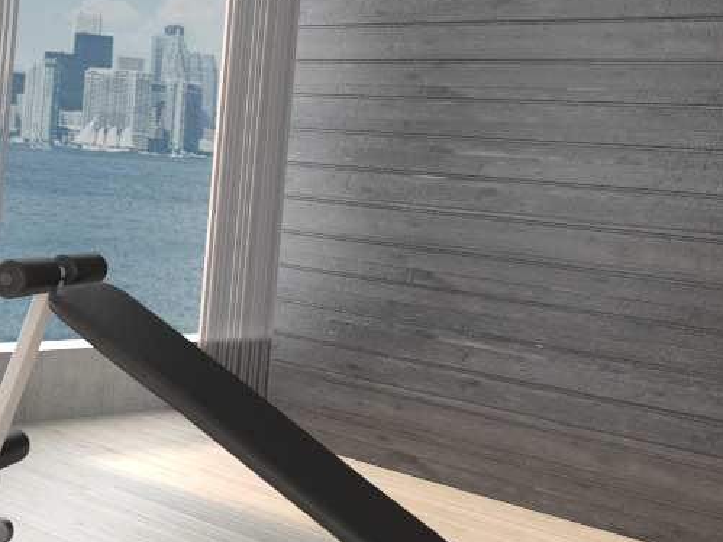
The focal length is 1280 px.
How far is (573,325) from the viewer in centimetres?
390

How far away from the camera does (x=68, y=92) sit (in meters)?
32.8

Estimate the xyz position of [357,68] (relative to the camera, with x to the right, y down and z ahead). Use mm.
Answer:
(-16, -716, 4518)

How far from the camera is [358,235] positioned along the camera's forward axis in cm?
451

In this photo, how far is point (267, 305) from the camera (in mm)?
5402

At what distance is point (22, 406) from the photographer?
469cm

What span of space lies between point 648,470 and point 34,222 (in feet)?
100

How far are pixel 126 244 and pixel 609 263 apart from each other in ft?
100

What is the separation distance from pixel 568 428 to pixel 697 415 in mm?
440

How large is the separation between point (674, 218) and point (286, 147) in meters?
2.14

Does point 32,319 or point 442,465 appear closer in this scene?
point 32,319

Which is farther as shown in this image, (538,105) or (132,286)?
(132,286)

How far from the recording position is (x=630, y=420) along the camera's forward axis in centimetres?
377

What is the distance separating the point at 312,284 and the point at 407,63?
89 cm

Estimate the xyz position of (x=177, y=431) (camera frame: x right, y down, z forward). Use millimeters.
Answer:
(-669, 580, 4778)

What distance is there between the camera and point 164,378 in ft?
8.99

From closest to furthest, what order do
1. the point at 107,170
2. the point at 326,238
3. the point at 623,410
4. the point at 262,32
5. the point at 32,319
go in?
the point at 32,319 → the point at 623,410 → the point at 326,238 → the point at 262,32 → the point at 107,170

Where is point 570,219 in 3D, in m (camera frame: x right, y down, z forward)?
(0.64, -0.16, 3.91)

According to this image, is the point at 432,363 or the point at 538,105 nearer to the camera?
the point at 538,105

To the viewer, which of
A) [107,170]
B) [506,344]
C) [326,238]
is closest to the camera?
[506,344]

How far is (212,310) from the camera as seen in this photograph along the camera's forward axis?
17.0ft

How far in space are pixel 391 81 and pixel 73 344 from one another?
1.59 metres

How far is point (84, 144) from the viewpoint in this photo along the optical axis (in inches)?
1302
